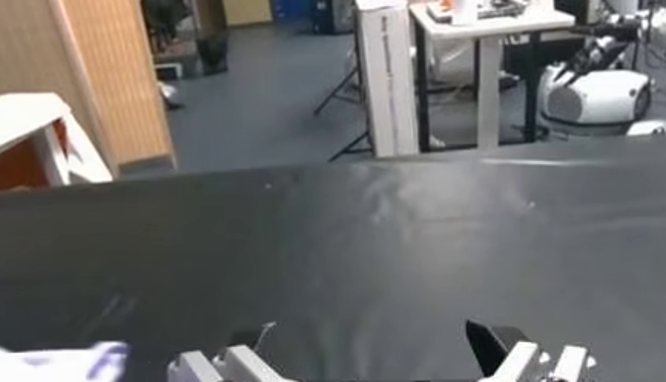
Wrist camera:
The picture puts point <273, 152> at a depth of 2909 mm.
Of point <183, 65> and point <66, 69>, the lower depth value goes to point <66, 69>.
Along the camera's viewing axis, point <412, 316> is 358 mm out.
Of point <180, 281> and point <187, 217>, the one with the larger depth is point <187, 217>.
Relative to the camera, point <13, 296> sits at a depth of 450 mm.
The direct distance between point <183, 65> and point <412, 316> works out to 5031 mm.
